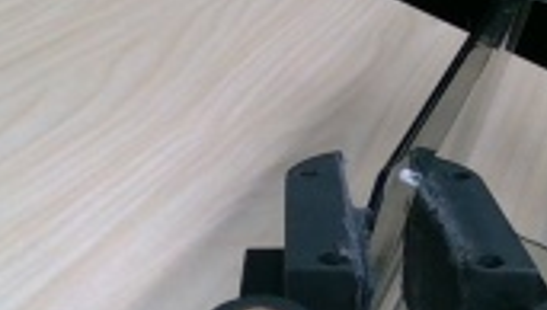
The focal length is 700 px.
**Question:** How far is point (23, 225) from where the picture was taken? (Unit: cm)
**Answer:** 29.5 cm

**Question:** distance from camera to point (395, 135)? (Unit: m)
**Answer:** 0.413 m

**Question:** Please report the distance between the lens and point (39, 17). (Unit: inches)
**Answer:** 16.4 in

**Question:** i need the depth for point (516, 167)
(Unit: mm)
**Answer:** 417 mm

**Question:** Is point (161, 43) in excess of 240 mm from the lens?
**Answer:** yes

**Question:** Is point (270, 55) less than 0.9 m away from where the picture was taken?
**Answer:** yes

